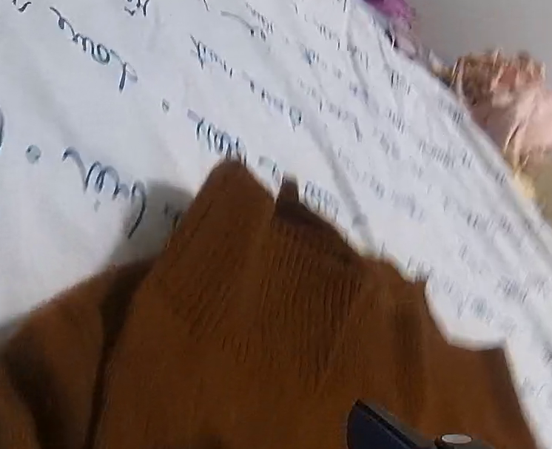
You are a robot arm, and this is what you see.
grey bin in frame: no
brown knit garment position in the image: x=236, y=344
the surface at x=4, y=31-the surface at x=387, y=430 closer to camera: surface at x=387, y=430
